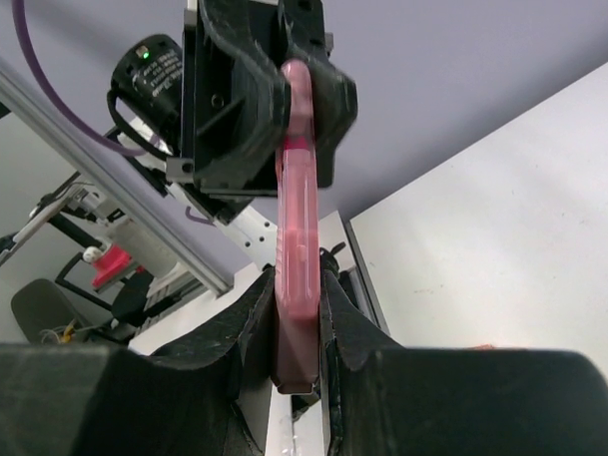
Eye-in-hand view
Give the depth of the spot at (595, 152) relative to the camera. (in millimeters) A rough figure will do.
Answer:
521
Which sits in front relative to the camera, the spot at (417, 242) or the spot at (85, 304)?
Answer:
spot at (417, 242)
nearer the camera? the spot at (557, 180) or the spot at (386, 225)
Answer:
spot at (557, 180)
